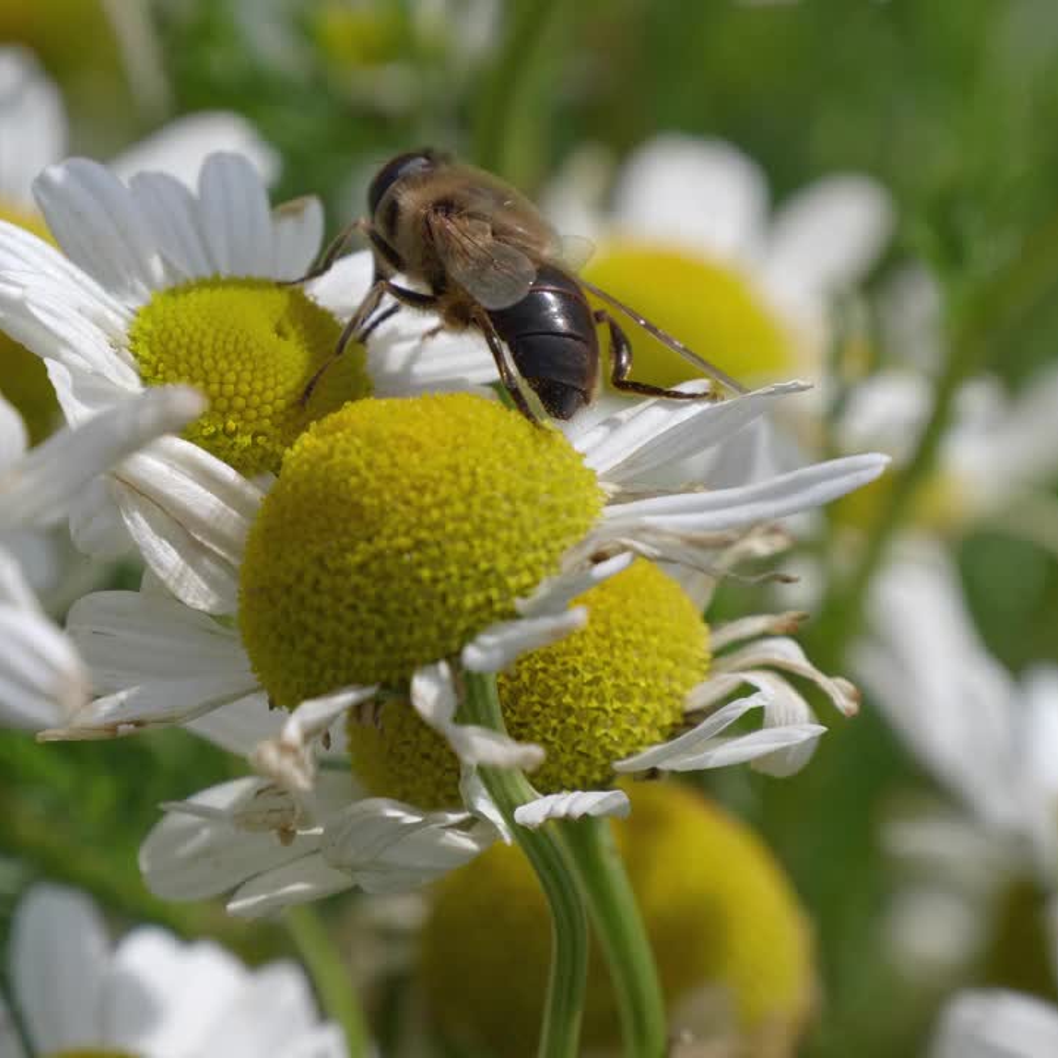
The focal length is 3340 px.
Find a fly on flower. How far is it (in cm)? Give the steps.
Location: (494, 285)
Opposite edges: (371, 202), (742, 390)
Apparent span = sqrt((742 - 371)^2 + (390 - 202)^2) = 416 px
True span ≈ 1.7 cm
Distance from the camera = focal length * true span / apparent span = 3340 * 1.7 / 416 = 13.6 cm
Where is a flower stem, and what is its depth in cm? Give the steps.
Location: (551, 879)
Opposite edges: (479, 673), (573, 1057)
Apparent span = sqrt((573 - 479)^2 + (1057 - 673)^2) = 395 px
True span ≈ 1.4 cm
Distance from the camera = focal length * true span / apparent span = 3340 * 1.4 / 395 = 11.8 cm
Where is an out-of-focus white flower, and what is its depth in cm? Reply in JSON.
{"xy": [66, 992], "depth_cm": 15.2}
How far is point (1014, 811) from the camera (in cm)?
19.8
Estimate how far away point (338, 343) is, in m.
0.135
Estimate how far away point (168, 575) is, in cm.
12.1
